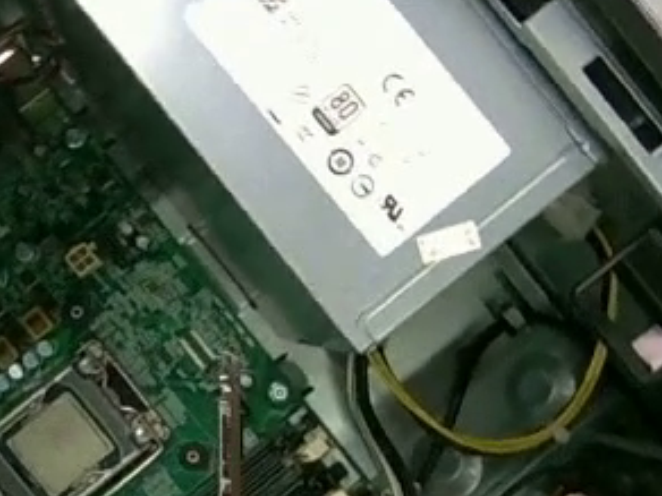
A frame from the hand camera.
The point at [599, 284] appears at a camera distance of 0.24 metres.
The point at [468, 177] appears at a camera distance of 0.23 metres.
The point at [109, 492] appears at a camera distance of 0.34 metres.
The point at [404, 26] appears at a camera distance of 0.23 metres.
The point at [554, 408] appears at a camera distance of 0.39 metres.
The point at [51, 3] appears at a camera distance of 0.26 metres.
